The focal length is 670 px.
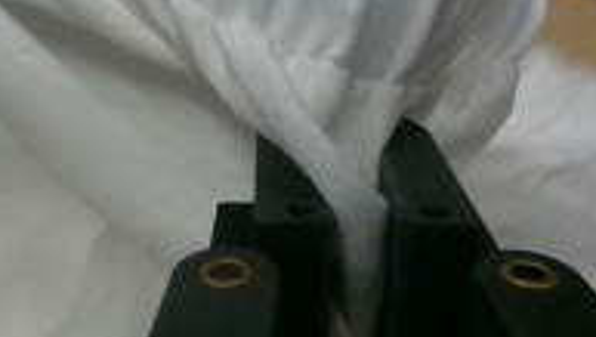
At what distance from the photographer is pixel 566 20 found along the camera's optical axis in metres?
0.429

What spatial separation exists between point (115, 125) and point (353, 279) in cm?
6.3

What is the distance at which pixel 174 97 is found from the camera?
0.398 ft

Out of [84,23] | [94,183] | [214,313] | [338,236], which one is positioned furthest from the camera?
[94,183]

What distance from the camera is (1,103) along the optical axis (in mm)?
139

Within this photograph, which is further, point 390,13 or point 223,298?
point 390,13

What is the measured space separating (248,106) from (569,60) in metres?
0.349

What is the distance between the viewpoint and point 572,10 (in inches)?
17.19

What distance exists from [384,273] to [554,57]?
353mm

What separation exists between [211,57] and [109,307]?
7.64 inches

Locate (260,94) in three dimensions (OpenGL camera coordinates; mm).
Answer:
(-5, 11, -96)

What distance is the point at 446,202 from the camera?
0.083 meters

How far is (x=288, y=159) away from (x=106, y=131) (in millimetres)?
50

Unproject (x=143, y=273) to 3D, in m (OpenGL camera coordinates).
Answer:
(-0.065, -0.044, -0.282)

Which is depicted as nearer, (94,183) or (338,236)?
(338,236)

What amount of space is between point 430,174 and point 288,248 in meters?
0.023

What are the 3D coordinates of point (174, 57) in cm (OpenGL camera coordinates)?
(-2.1, 1.9, -11.1)

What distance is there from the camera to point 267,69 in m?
0.096

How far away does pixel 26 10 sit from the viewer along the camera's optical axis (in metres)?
0.127

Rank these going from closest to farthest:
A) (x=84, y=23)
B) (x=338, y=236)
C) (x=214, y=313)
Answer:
(x=214, y=313) < (x=338, y=236) < (x=84, y=23)

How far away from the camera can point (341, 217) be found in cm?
8.8

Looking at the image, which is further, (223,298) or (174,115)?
(174,115)

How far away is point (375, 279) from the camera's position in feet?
0.291
